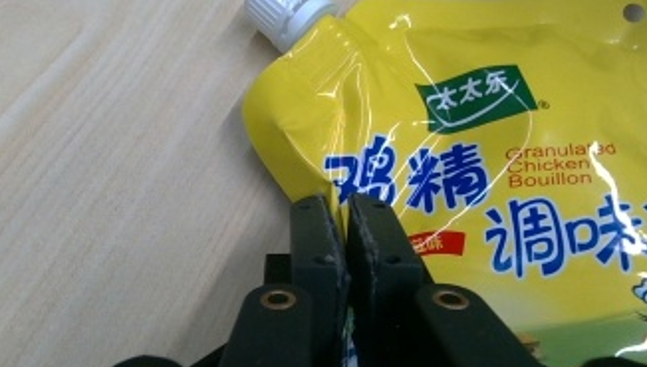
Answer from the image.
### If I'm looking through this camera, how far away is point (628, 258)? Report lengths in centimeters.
Roughly 9.9 cm

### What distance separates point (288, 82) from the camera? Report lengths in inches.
Roughly 4.0 in

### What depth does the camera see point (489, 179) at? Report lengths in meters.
Roughly 0.100 m

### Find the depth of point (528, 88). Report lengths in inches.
Roughly 4.6 in

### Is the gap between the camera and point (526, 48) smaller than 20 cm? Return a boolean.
True

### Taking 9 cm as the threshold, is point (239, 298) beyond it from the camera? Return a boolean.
True

